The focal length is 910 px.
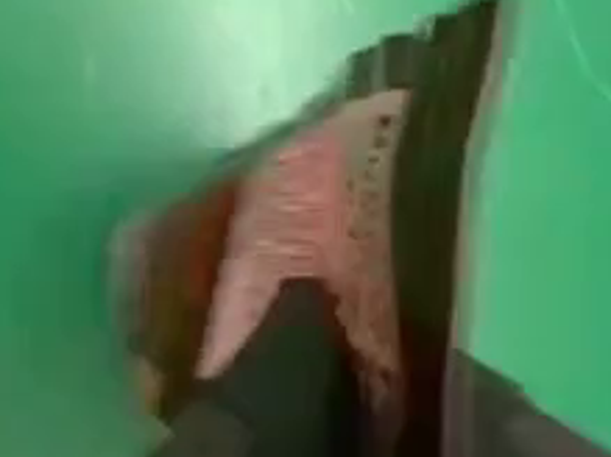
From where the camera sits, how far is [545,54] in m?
0.193

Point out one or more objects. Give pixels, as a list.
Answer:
- dark brownish foil sachet [316,260]

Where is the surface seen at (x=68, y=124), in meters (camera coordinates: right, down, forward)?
(-0.045, -0.020, 0.167)

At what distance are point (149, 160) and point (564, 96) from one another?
0.294 feet

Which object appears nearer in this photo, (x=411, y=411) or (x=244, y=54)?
(x=411, y=411)

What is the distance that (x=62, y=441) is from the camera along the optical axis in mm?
170

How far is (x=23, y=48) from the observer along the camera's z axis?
163mm

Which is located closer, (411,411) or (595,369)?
(411,411)

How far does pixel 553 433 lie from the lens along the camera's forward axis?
0.071 meters

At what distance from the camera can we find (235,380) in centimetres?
7.8

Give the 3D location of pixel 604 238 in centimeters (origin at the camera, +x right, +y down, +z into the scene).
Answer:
(6.4, 0.2, 20.0)

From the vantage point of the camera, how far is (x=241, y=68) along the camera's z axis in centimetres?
17.5

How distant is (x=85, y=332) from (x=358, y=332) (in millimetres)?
94

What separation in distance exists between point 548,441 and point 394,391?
1.4 centimetres

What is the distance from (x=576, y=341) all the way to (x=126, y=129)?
0.346 feet

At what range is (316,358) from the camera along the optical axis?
0.085 metres

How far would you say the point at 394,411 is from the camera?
0.253 feet

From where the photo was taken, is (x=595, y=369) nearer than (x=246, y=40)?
No
